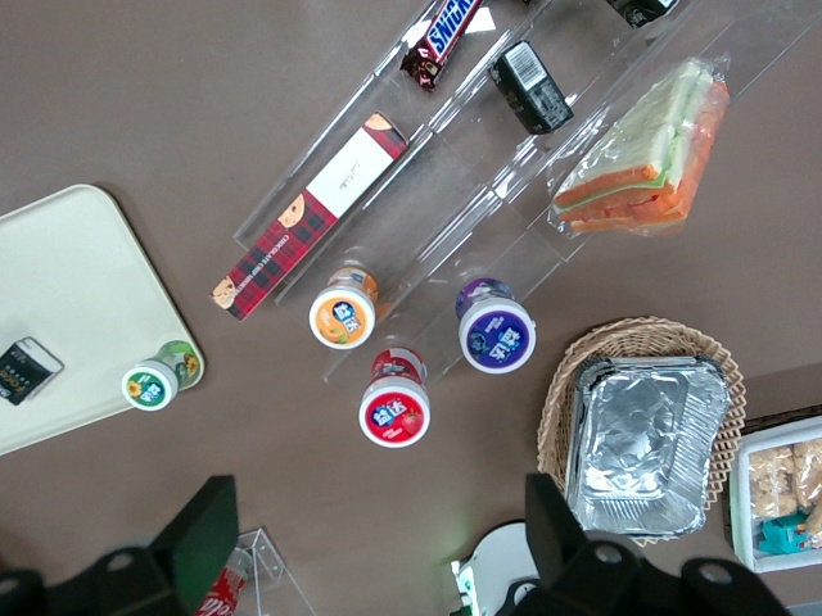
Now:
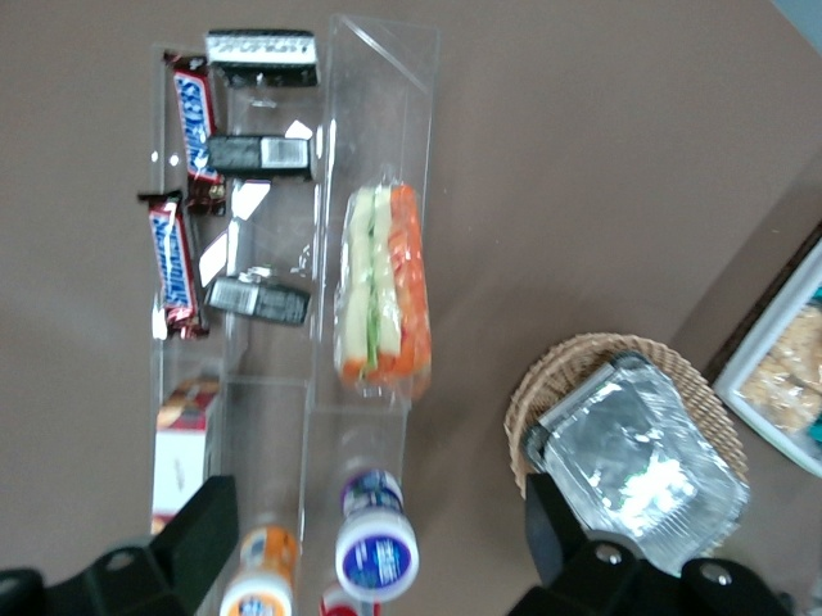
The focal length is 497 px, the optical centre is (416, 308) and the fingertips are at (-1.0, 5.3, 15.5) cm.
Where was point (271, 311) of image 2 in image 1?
[539, 101]
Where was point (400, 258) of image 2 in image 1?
[700, 131]
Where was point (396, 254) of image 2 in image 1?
[698, 127]
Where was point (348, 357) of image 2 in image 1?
[642, 165]
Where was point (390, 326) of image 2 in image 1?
[678, 170]
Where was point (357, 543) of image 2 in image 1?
[499, 314]
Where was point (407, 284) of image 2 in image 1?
[697, 154]
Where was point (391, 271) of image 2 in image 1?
[690, 135]
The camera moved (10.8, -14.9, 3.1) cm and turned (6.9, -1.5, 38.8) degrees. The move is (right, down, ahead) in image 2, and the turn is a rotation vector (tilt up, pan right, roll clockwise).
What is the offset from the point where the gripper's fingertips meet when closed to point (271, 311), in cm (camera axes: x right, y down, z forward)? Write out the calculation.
Match in image 1: (539, 101)
Lens distortion: small
Corrected for the turn = (539, 101) rotated by (-6.9, 1.5, -38.8) degrees = (414, 130)
Disparity in y = 130 - 311 = -181 px
Pixels from centre = 130 - 308 = -178 px
Depth = (focal length × move down - pixels from centre × move ahead) / disparity = (497 × (-14.9) - (-178) × 3.1) / (-181) = (-7405.3 - (-551.8)) / (-181) = -6853.5 / (-181) = 37.9 cm
Right of the camera = (x - centre x) × depth / focal length = (271 - 416) × 37.9 / 497 = -11.1 cm
Down from the camera = (y - centre y) × depth / focal length = (311 - 308) × 37.9 / 497 = 0.2 cm
Offset = (right, down, depth) - fingertips = (-11.1, 0.2, 37.9) - (-1.0, 5.3, 15.5) = (-10.1, -5.1, 22.4) cm
Would closing now pinch that exact spot? no
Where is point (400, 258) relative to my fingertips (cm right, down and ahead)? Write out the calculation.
Match in image 1: (700, 131)
Lens distortion: small
Corrected for the turn = (700, 131) rotated by (-6.9, 1.5, -38.8) degrees = (552, 55)
Disparity in y = 55 - 258 = -203 px
Pixels from centre = 55 - 308 = -253 px
Depth = (focal length × move down - pixels from centre × move ahead) / disparity = (497 × (-14.9) - (-253) × 3.1) / (-203) = (-7405.3 - (-784.3)) / (-203) = -6621 / (-203) = 32.6 cm
Right of the camera = (x - centre x) × depth / focal length = (400 - 416) × 32.6 / 497 = -1.0 cm
Down from the camera = (y - centre y) × depth / focal length = (258 - 308) × 32.6 / 497 = -3.3 cm
Offset = (right, down, depth) - fingertips = (-1.0, -3.3, 32.6) - (-1.0, 5.3, 15.5) = (0.0, -8.6, 17.1) cm
Would closing now pinch that exact spot? no
